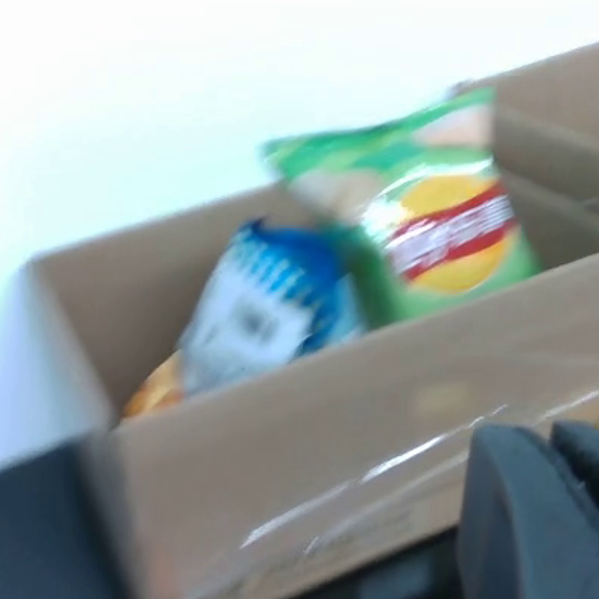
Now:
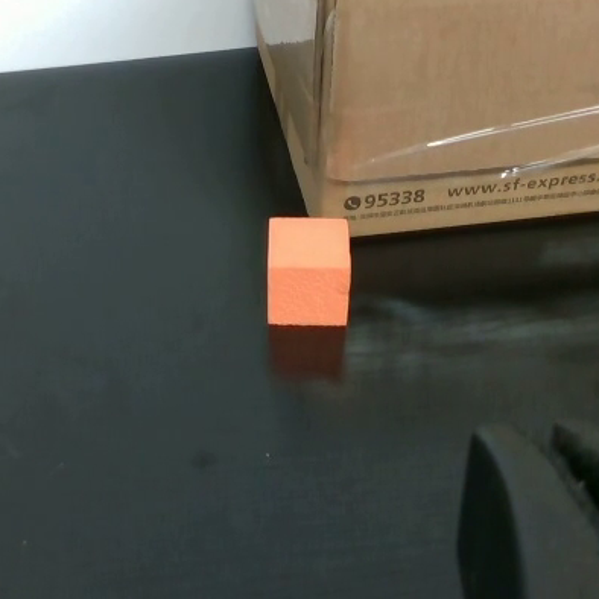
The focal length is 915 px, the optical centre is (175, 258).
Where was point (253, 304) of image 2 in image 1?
out of view
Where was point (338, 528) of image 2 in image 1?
out of view
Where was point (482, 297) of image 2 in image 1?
out of view
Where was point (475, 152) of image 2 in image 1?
[275, 538]
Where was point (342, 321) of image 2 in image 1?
out of view
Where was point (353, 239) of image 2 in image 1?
out of view
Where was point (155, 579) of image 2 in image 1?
out of view
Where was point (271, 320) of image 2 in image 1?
out of view
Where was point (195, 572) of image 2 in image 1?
out of view
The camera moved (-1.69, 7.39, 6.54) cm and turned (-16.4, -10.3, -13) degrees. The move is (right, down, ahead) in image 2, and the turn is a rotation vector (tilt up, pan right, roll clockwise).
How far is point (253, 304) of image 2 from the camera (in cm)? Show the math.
Same point in image 1: out of view, so can't triangulate
Depth by eye ≈ 42.8 cm
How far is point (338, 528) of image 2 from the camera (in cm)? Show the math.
Same point in image 1: out of view, so can't triangulate
Depth by eye ≈ 33.6 cm
